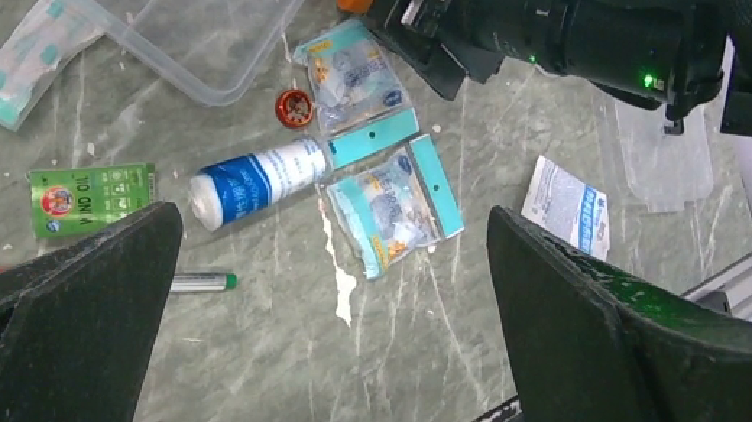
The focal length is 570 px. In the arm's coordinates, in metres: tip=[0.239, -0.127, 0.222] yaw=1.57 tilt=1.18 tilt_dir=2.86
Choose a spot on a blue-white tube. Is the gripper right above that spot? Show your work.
Blue-white tube: pixel (232, 188)
Spot straight below the gripper: (161, 250)
Offset right in the picture: about 0.028 m
Offset up in the picture: about 0.034 m
Picture right, in the arm's axes = (cos(yaw), sin(yaw)) = (cos(1.57), sin(1.57)) = (0.001, 1.000)
Picture up, in the arm's axes = (-sin(yaw), cos(yaw)) = (-1.000, 0.001)
Move = offset right * picture right + offset up * picture up = 0.028 * (0.001, 1.000) + 0.034 * (-1.000, 0.001) = (-0.034, 0.028) m
New position = tip + move = (0.239, -0.127) + (-0.034, 0.028) = (0.205, -0.099) m
Distance to move = sqrt((-0.034)^2 + 0.028^2) = 0.044 m
Lined up (within 0.02 m)? 0.044 >= 0.02, so no
